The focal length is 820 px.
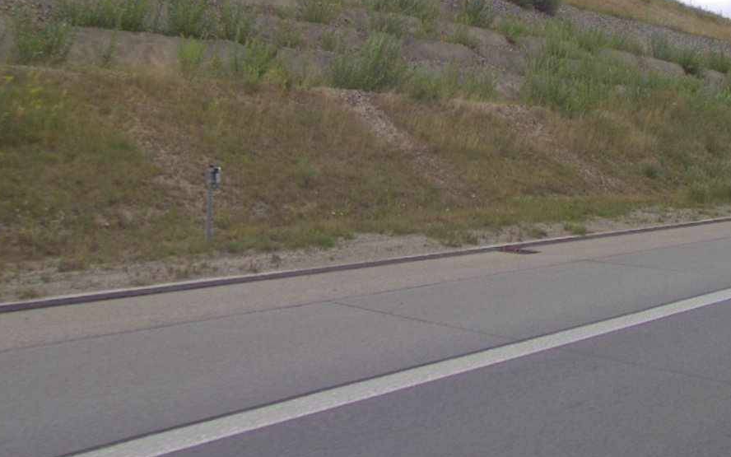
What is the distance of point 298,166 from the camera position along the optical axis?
14.0m

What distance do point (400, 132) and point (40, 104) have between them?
25.5 ft

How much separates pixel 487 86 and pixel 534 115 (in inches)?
96.7

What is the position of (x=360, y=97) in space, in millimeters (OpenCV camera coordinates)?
(-129, -2951, 18914)

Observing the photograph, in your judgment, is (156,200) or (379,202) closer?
(156,200)

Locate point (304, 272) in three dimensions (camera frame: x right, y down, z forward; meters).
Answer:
(-0.76, 0.51, 10.16)

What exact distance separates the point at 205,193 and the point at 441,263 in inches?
151

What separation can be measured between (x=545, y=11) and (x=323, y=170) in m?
36.4

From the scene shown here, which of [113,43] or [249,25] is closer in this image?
[113,43]

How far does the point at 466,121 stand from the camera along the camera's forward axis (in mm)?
19925

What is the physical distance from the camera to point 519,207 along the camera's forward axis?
16.1 meters

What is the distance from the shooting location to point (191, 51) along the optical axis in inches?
643

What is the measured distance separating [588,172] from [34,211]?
14.1 m

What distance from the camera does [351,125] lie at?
669 inches

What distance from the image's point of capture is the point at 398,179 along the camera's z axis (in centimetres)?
1556

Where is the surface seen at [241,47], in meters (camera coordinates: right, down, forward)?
(-3.10, -4.35, 20.08)

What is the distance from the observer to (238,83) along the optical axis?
16736mm

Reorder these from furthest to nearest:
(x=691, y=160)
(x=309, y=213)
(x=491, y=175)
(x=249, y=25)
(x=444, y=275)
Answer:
1. (x=691, y=160)
2. (x=249, y=25)
3. (x=491, y=175)
4. (x=309, y=213)
5. (x=444, y=275)

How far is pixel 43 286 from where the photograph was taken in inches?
326

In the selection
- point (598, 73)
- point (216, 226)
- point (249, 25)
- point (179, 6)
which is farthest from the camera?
point (598, 73)

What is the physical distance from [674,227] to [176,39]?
11630 mm

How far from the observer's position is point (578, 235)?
14.5m

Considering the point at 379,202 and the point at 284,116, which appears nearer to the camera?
the point at 379,202
